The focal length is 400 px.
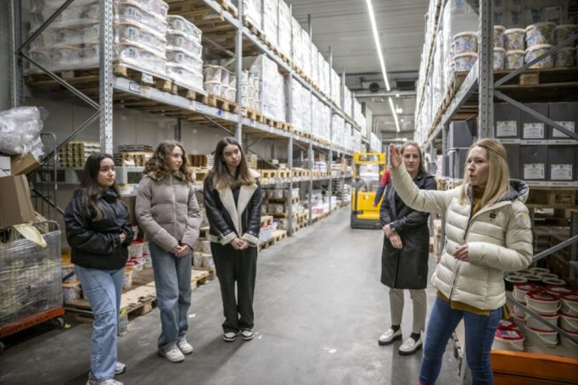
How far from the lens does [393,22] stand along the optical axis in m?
13.4

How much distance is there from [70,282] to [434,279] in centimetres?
372

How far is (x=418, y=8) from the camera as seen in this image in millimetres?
12241

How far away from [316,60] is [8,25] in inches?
327

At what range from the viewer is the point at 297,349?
366cm

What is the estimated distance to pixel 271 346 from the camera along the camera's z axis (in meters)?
3.73

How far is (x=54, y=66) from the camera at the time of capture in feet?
14.0

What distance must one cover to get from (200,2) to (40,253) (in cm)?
378

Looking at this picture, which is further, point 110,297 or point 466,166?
point 110,297

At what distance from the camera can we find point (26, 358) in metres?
3.45

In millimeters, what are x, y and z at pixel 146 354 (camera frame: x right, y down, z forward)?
(-1270, 1447, 3540)

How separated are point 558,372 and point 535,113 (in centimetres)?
187

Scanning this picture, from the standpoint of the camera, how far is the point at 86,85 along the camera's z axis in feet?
15.3

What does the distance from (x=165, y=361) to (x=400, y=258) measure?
2.23 m

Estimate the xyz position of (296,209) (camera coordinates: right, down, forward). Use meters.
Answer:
(0.21, 0.45, 10.75)

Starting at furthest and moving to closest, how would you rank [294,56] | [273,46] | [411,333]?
[294,56] → [273,46] → [411,333]

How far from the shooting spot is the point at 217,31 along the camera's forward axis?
673 centimetres

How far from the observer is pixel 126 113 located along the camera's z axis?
6168mm

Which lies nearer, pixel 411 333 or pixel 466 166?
pixel 466 166

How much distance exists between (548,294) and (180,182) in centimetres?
328

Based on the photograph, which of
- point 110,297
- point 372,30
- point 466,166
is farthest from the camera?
point 372,30

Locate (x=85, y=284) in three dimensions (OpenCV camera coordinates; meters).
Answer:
(-1.48, 0.67, 2.89)

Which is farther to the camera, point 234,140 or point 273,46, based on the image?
point 273,46
